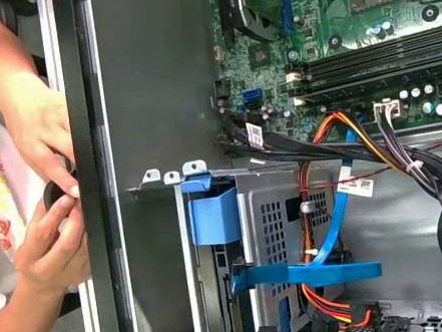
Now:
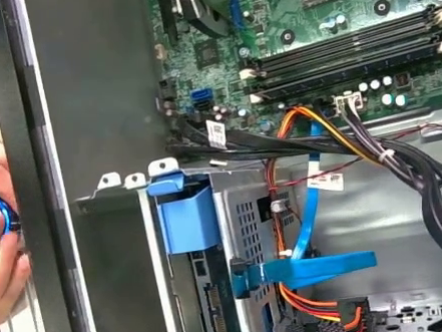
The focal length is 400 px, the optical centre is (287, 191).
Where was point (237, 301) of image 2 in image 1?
[251, 293]
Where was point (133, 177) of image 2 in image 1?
[170, 174]
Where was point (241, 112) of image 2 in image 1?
[285, 113]
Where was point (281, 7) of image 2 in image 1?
[330, 12]
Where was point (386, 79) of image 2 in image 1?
[427, 88]
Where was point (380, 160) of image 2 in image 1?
[407, 171]
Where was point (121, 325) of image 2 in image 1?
[160, 300]
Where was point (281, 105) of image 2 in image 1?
[323, 109]
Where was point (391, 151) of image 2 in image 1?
[419, 163]
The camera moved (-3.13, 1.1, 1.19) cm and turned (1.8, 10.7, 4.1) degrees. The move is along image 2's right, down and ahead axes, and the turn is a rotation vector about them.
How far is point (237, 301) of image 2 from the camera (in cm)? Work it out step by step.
In image 1: (251, 293)
Lens distortion: small
With the camera's turn undone = (251, 293) rotated by (-1.8, -10.7, -4.1) degrees = (181, 315)
Parallax in x = 181 - 237 = -56 px
Pixels from centre = 181 - 287 = -106 px
Depth = (focal length * move right - pixels from centre * move ahead) / parallax = (400 * (-3.13) - (-106) * 1.19) / (-56) = (-1252 - (-126.14)) / (-56) = -1125.86 / (-56) = 20.1 cm
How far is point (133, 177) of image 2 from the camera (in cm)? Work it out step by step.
In image 1: (170, 174)
Lens distortion: small
With the camera's turn undone = (170, 174) rotated by (-1.8, -10.7, -4.1) degrees = (83, 198)
Parallax in x = 83 - 133 = -50 px
Pixels from centre = 83 - 287 = -204 px
Depth = (focal length * move right - pixels from centre * move ahead) / parallax = (400 * (-3.13) - (-204) * 1.19) / (-50) = (-1252 - (-242.76)) / (-50) = -1009.24 / (-50) = 20.2 cm
